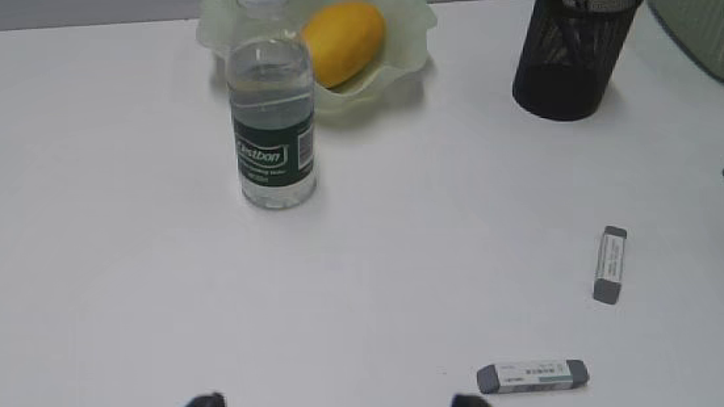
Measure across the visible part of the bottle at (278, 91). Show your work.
Actual size: about 5.5 cm
Edges: (231, 93), (313, 91)
Size in pixels = sqrt((313 - 231)^2 + (93 - 91)^2) = 82 px
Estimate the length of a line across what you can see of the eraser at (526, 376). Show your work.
Actual size: about 6.6 cm
Edges: (477, 380), (587, 373)
Size in pixels = sqrt((587 - 477)^2 + (380 - 373)^2) = 110 px
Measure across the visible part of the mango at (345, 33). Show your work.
Actual size: about 6.5 cm
Edges: (336, 4), (357, 72)
Size in pixels = sqrt((357 - 336)^2 + (72 - 4)^2) = 71 px
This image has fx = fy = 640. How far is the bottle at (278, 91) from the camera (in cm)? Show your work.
Distance from the camera = focal length * actual size / size in pixels = 640 * 5.5 / 82 = 42.9 cm
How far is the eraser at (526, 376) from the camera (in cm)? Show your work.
Distance from the camera = focal length * actual size / size in pixels = 640 * 6.6 / 110 = 38.4 cm
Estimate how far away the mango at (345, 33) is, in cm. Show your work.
Distance from the camera = focal length * actual size / size in pixels = 640 * 6.5 / 71 = 58.6 cm
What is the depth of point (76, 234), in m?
0.478
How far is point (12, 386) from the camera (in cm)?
39.6
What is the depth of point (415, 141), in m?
0.551
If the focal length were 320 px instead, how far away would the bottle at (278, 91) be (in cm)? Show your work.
Distance from the camera = focal length * actual size / size in pixels = 320 * 5.5 / 82 = 21.5 cm
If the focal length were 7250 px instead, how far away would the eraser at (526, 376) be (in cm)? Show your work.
Distance from the camera = focal length * actual size / size in pixels = 7250 * 6.6 / 110 = 435.0 cm
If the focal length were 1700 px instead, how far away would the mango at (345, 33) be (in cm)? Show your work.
Distance from the camera = focal length * actual size / size in pixels = 1700 * 6.5 / 71 = 155.6 cm
